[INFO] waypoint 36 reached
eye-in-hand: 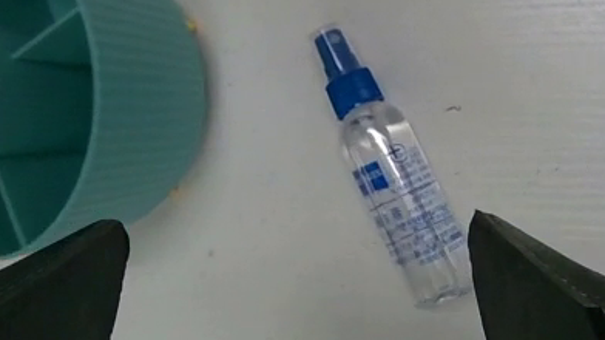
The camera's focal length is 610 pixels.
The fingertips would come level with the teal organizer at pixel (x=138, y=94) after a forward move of 0.099 meters.
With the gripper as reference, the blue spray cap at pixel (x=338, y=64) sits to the right.
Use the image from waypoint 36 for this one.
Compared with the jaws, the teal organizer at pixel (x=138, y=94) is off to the left.
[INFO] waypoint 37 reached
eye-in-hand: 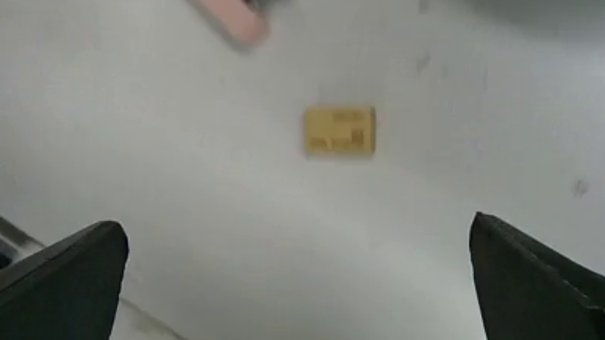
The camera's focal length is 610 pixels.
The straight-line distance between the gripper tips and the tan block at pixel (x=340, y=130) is 0.144 meters.
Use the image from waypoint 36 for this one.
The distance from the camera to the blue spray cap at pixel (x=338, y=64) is 0.270 meters.
